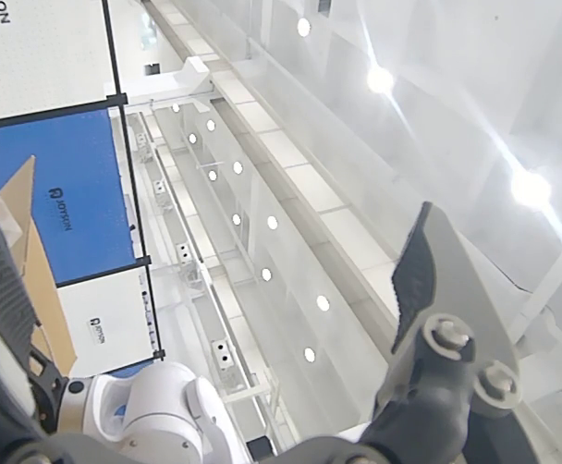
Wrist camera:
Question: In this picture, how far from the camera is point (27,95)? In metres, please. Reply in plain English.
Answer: 2.21m from the camera.

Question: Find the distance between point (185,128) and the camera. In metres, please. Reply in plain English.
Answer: Point (185,128) sits about 8.23m away.

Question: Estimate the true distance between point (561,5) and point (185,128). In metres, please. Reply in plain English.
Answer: Looks like 5.97m.

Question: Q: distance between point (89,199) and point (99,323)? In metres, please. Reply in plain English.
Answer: About 1.44m, straight-line.

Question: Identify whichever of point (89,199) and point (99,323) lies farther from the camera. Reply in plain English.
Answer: Point (99,323) is more distant.

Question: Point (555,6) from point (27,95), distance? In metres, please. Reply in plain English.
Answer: roughly 4.46m

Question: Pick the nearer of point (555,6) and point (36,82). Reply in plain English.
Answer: Point (36,82), it seems.

